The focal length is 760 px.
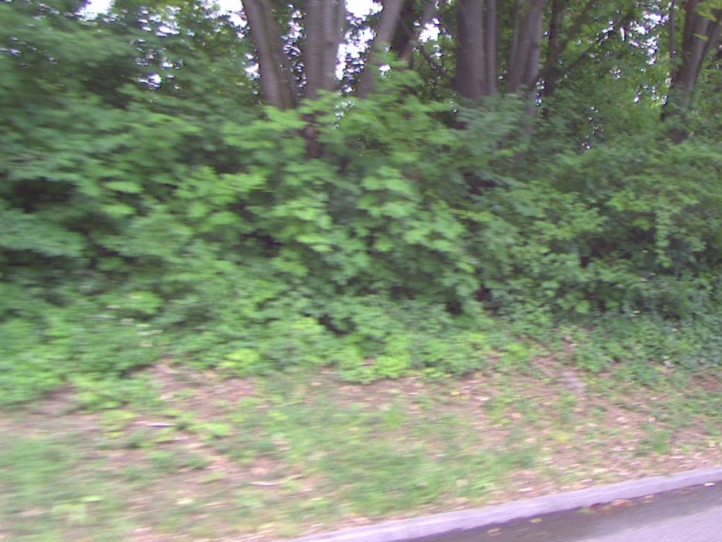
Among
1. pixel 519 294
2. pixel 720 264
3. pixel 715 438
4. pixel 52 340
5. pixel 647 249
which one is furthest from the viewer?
pixel 720 264

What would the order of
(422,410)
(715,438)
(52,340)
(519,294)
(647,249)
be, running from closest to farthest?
(52,340) < (422,410) < (715,438) < (519,294) < (647,249)

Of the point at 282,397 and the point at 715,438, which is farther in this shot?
the point at 715,438

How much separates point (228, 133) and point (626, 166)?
467 centimetres

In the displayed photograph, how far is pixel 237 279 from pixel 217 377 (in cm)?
97

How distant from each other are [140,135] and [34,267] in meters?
1.48

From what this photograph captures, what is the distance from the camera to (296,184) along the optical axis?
6.64 meters

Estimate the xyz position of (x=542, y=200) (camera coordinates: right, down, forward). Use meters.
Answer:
(1.97, -0.73, 8.27)

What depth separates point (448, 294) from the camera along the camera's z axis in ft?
25.9

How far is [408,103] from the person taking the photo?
6.61 metres

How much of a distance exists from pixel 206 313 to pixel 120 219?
107cm

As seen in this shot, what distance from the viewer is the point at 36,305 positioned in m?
5.63

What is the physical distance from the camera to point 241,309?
245 inches

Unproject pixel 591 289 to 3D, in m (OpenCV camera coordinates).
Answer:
(2.78, 0.21, 9.14)

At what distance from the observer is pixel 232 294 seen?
6.26 m

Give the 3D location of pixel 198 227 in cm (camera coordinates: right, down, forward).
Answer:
(-136, -35, 637)

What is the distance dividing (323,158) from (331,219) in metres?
0.87

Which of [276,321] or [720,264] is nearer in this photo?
[276,321]

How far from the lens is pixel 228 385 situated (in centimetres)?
566

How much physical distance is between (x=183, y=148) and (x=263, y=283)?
1.65 metres

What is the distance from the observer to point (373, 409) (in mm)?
5681

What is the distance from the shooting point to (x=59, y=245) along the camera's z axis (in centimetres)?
533

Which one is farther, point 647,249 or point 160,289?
point 647,249
